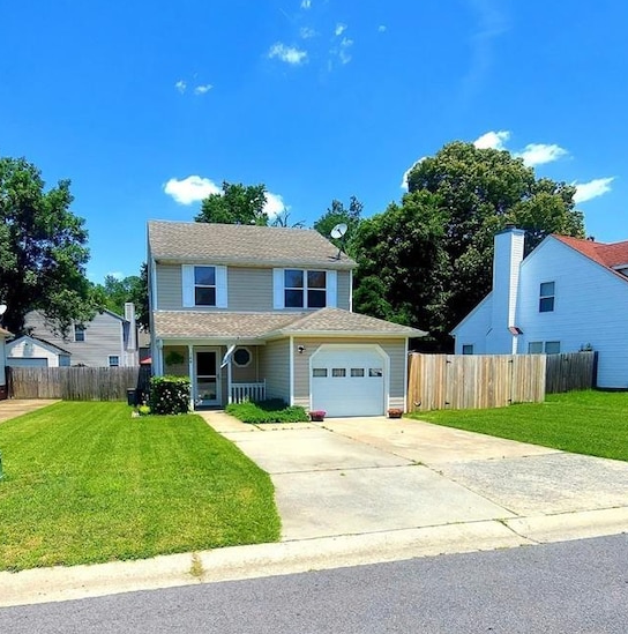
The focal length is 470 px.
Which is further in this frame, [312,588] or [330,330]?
[330,330]

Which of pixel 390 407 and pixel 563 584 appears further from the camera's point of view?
pixel 390 407

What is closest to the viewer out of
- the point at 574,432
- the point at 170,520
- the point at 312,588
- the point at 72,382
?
the point at 312,588

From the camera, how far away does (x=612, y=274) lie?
18.4m

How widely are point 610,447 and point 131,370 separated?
1867 centimetres

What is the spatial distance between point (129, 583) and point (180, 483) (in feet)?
8.10

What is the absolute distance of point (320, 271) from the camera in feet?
60.1

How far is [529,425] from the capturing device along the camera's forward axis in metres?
11.5

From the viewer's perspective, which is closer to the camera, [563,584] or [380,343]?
[563,584]

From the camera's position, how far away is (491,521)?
16.2 ft

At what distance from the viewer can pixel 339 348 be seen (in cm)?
1394

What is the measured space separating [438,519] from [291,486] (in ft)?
6.58

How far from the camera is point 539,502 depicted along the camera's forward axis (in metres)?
5.55

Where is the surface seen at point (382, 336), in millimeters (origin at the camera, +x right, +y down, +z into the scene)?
(2066, 584, 14047)

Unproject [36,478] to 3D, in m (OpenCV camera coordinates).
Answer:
(-3.80, 2.21, 6.40)

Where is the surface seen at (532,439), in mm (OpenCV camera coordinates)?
(4504, 2515, 9684)

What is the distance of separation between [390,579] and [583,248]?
69.3ft

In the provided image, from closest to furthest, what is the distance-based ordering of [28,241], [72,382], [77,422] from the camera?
1. [77,422]
2. [72,382]
3. [28,241]

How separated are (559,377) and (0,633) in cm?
1873

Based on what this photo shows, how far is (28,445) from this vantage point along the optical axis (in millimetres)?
9022

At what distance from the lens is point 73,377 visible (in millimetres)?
21295

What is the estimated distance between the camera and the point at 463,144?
3547 centimetres

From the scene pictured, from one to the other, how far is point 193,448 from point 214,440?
95 centimetres
